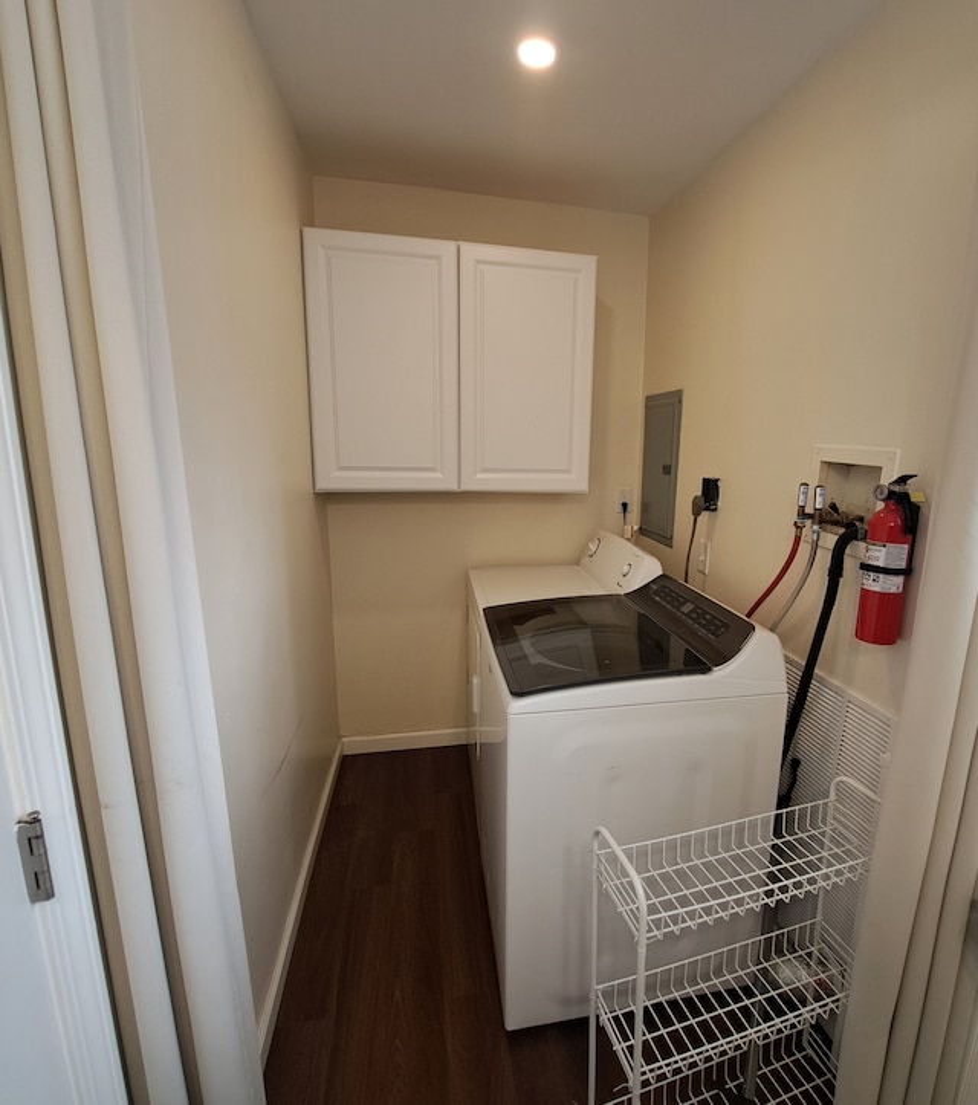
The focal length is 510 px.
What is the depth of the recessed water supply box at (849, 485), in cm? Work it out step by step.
Opposite edges: (809, 469), (902, 469)
Actual span ≈ 24.4 cm
Span in pixels = 902 - 809 = 93 px
Depth = focal length × actual span / span in pixels = 510 × 24.4 / 93 = 133.8 cm
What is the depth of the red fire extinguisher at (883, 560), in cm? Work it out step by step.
Opposite edges: (899, 476), (875, 645)
Actual span ≈ 37.9 cm
Span in pixels = √((899 - 875)² + (645 - 476)²) = 171 px
Depth = focal length × actual span / span in pixels = 510 × 37.9 / 171 = 113.0 cm
